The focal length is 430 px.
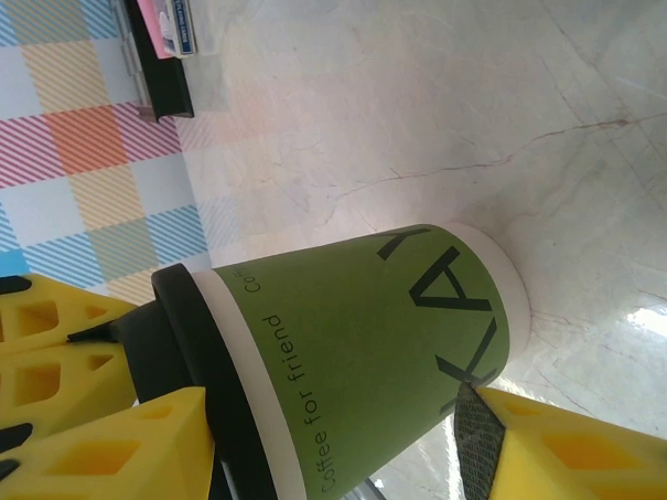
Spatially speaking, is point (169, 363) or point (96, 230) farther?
point (96, 230)

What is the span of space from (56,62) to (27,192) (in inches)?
7.34

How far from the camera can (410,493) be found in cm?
28.6

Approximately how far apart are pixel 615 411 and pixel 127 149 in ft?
2.276

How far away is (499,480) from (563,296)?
3.26 inches

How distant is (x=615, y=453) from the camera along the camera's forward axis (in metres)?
0.064

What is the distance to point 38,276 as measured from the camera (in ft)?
0.434

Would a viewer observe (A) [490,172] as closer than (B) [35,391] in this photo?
No

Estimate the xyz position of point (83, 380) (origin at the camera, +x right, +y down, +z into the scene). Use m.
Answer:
(-0.069, 0.036, 0.118)

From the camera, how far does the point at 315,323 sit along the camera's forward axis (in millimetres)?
109

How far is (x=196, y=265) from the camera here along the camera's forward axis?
760 millimetres

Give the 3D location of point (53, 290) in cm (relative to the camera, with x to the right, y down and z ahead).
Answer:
(-8.5, 1.2, 13.1)

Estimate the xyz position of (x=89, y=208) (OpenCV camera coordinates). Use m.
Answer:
(-0.371, -0.064, 0.655)

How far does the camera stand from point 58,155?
619 millimetres

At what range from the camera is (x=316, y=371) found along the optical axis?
10.4 centimetres

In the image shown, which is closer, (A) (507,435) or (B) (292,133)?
(A) (507,435)

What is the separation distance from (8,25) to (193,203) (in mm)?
331

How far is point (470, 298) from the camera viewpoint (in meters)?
0.135

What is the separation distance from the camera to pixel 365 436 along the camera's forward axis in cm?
10.8

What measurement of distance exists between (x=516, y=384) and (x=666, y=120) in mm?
107

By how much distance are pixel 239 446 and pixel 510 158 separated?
114 millimetres

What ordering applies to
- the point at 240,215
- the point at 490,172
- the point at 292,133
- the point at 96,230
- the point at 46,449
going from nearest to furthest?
the point at 46,449 < the point at 490,172 < the point at 292,133 < the point at 240,215 < the point at 96,230

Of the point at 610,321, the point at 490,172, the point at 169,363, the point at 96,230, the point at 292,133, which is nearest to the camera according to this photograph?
the point at 169,363
